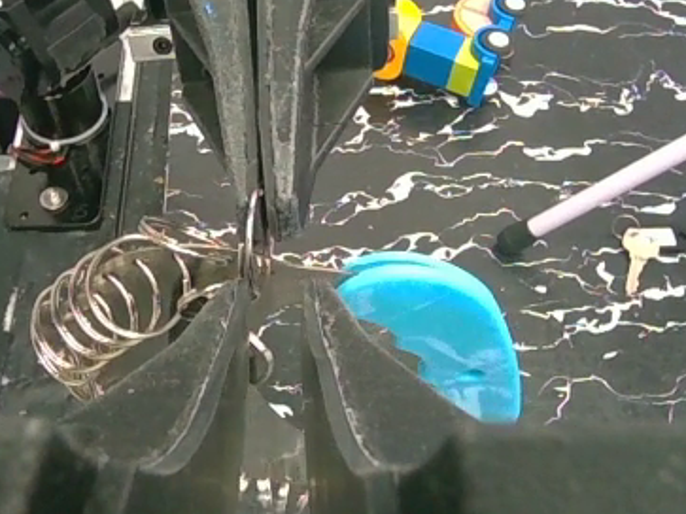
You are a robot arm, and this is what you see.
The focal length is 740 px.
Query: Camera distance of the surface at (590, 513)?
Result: 0.032 metres
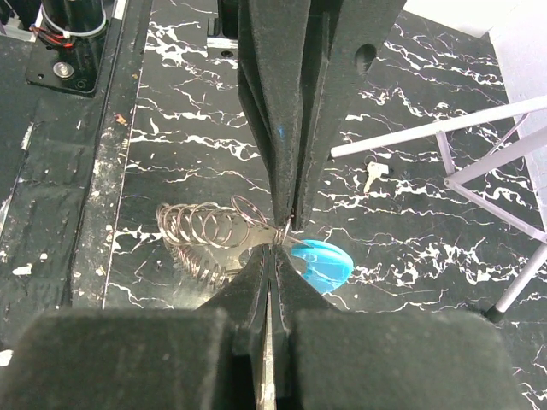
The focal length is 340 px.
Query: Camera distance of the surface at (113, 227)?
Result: 0.357 metres
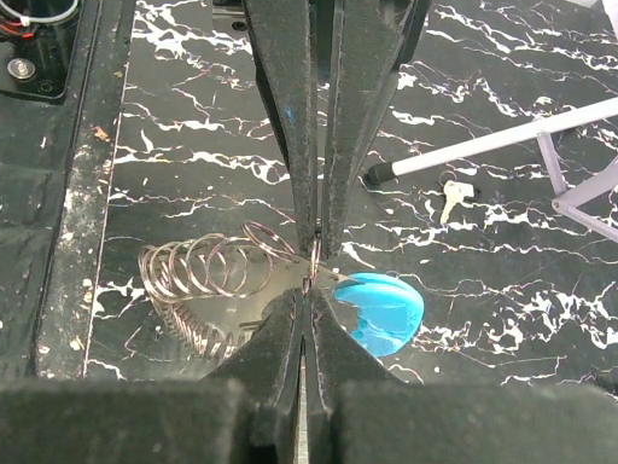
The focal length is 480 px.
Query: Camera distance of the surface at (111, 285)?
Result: 0.358 metres
